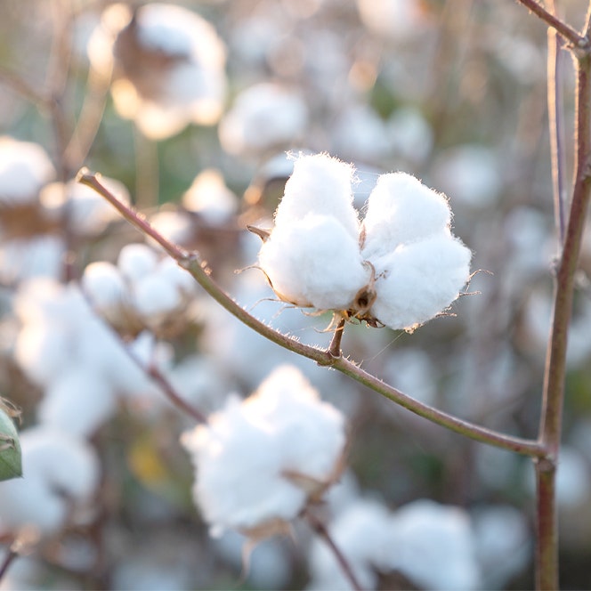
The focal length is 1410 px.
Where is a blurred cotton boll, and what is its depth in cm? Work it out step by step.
Position in the image: (265, 457)
Edge pixels: (206, 521), (317, 394)
Apparent size = √((317 - 206)² + (521 - 394)²) = 169 px
Real size ≈ 7.0 cm
Depth = focal length · real size / apparent size = 1410 · 7.0 / 169 = 58.4 cm
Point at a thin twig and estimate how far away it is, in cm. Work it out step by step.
Position in the image: (308, 350)
Edge pixels: (80, 179), (543, 453)
Apparent size = √((543 - 80)² + (453 - 179)²) = 538 px
Real size ≈ 16.1 cm
Depth = focal length · real size / apparent size = 1410 · 16.1 / 538 = 42.2 cm
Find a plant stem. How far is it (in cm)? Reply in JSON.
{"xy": [573, 253], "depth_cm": 48.9}
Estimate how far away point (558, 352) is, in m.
0.496
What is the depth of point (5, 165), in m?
0.790
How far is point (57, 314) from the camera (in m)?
0.775
